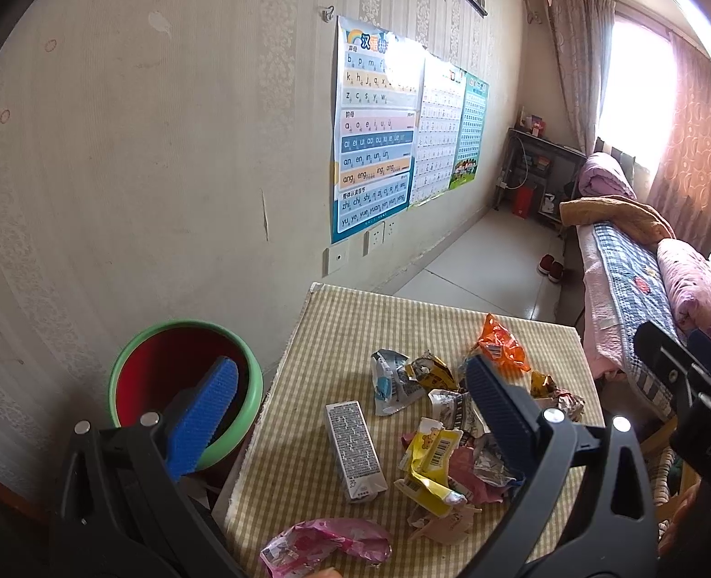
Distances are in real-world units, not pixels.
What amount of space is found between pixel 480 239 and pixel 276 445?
1.738 meters

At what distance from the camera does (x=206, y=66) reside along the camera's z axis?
28.4cm

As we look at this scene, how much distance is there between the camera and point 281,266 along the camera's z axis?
2.113 feet

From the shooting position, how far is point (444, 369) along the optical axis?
35.1 cm

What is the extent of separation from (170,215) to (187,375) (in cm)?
28.4

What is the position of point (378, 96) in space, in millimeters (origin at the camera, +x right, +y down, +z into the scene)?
(60, -496, 602)

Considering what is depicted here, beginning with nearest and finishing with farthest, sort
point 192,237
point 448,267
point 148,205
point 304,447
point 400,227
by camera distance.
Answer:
point 304,447 < point 148,205 < point 192,237 < point 400,227 < point 448,267

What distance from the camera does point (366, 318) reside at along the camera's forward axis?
0.468 m

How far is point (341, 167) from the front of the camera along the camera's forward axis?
64.1 cm

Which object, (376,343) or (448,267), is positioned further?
(448,267)

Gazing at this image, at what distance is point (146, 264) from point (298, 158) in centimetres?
36.4

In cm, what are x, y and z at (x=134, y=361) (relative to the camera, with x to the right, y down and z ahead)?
(-34.7, 11.8, 33.3)

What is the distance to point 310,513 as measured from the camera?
229 millimetres

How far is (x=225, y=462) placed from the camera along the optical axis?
264mm

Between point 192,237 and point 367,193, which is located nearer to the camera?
point 192,237

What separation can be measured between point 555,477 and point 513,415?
0.030m

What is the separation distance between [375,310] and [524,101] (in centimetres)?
257.6

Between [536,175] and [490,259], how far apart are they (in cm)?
120.4

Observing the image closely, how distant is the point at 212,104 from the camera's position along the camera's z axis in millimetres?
334

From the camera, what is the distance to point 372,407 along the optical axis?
343 mm

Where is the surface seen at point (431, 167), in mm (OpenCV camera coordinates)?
(297, -473, 997)

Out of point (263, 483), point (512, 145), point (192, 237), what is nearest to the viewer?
point (263, 483)

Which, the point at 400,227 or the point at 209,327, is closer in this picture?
the point at 209,327
